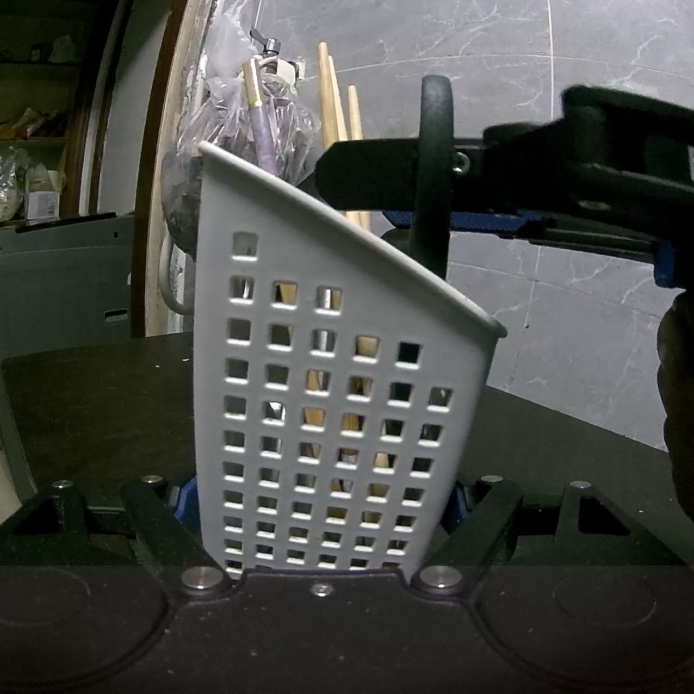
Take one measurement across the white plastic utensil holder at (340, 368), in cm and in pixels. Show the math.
Physical span ≈ 7.1 cm
Edges: (193, 359), (490, 366)
Span in the image = √((490 - 193)² + (366 - 359)²) = 297 px
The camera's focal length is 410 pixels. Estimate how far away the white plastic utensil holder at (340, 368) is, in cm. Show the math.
Depth = focal length · physical span / span in the image = 410 · 7.1 / 297 = 9.8 cm
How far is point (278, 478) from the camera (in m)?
0.106
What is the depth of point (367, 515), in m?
0.111
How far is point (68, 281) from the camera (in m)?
0.913
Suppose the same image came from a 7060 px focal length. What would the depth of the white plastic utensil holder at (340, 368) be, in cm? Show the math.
Depth = focal length · physical span / span in the image = 7060 · 7.1 / 297 = 168.8 cm
